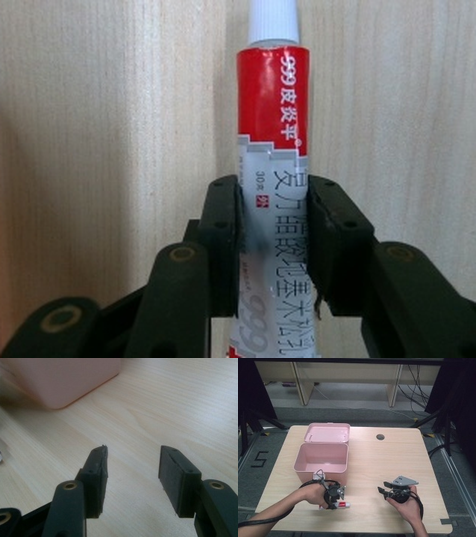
Is pixel (49, 163) more in the foreground than the ribbed white cap at (274, 19)? Answer yes or no. no
What's the depth of pixel (296, 100) in this frame (cm)? Digits only. 7.5
Which sits closer to the camera, pixel (307, 294) or pixel (354, 97), in this frame? pixel (307, 294)
From the camera, how far is pixel (371, 160) (cm)? Digits only. 10.9
At what distance from the camera does pixel (1, 182) appear (cm)? Digits only. 10.9
